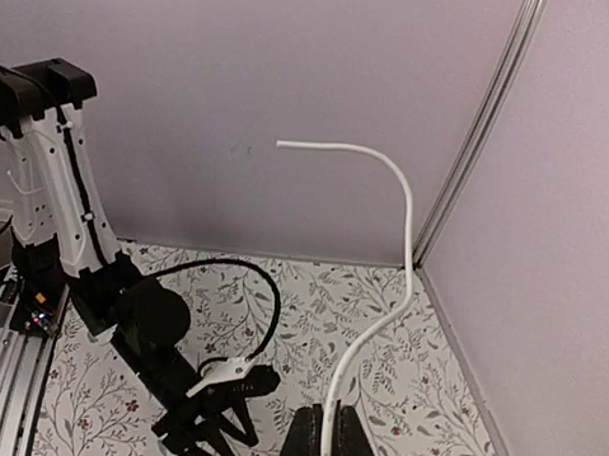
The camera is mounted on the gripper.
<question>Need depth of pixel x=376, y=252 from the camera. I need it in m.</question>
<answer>1.001 m</answer>
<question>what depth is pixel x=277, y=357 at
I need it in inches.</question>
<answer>27.3 in</answer>
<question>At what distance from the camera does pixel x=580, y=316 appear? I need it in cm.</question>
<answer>54.2 cm</answer>
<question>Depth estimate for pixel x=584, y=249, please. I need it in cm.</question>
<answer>55.2 cm</answer>
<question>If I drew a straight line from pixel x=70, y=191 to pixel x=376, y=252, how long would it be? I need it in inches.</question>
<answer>29.0 in</answer>
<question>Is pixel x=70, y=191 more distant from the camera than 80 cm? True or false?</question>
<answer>false</answer>
